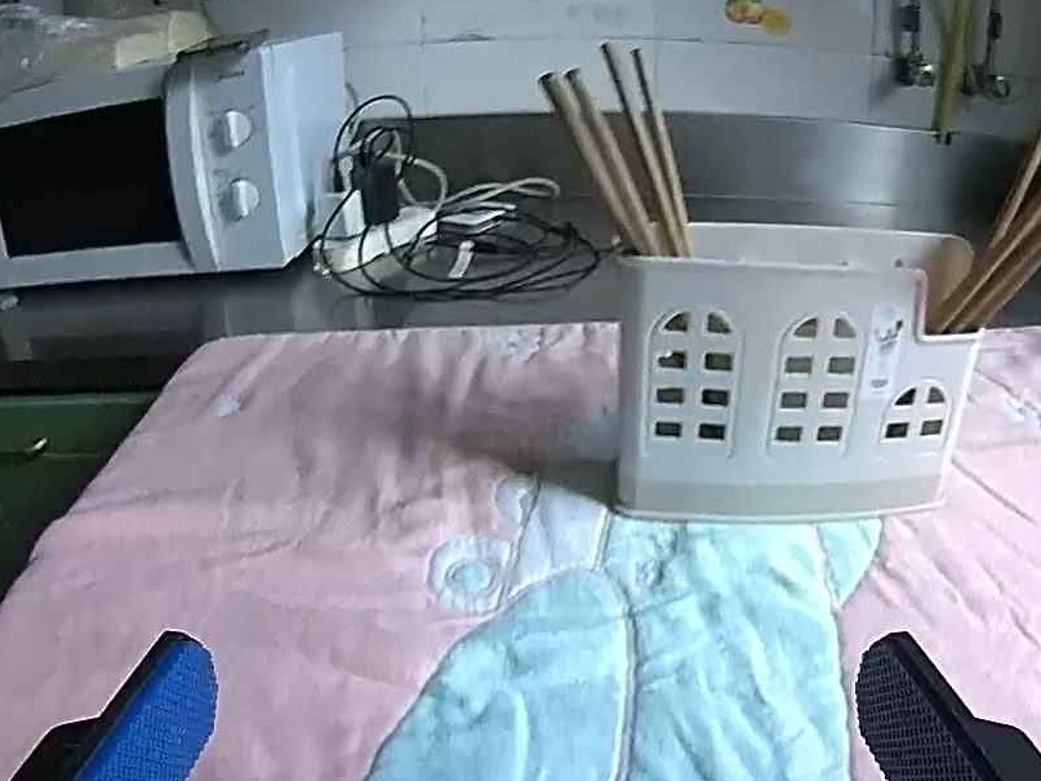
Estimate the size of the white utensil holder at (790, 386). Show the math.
True size ≈ 15.6 cm
Edges: (798, 520), (800, 227)
Size in pixels = √((800 - 798)² + (520 - 227)²) = 293 px
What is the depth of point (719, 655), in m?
0.33
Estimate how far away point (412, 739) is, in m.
0.29
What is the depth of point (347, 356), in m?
0.61
